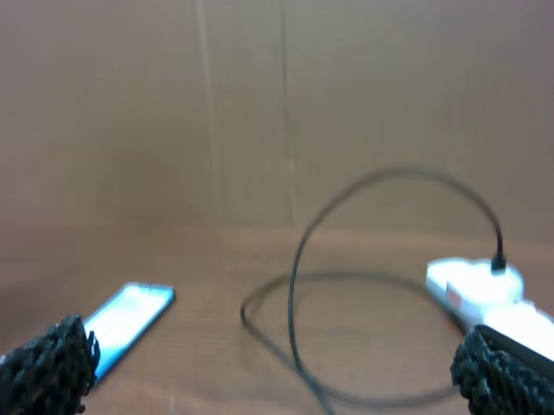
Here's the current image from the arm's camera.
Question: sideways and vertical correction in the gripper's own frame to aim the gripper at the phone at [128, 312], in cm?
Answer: 18.6 centimeters left and 22.6 centimeters down

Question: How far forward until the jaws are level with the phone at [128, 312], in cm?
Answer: 27.4 centimeters

